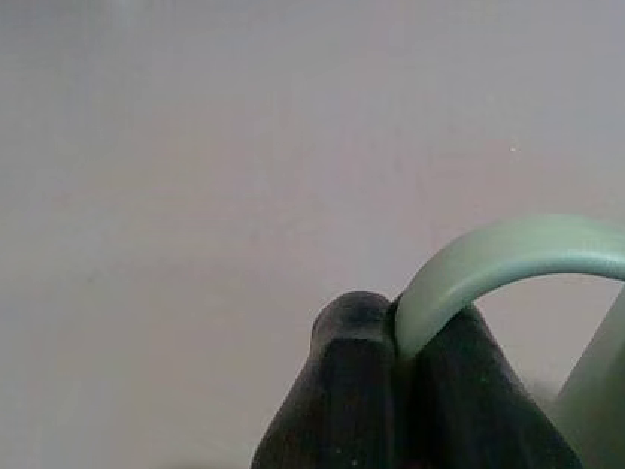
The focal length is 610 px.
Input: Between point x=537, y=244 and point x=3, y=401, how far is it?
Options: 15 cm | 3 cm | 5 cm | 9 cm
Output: 15 cm
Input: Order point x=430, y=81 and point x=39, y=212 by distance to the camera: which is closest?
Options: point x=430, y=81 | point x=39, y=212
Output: point x=39, y=212
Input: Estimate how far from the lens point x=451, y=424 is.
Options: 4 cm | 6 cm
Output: 6 cm
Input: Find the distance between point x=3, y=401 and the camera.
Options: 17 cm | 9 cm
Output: 17 cm
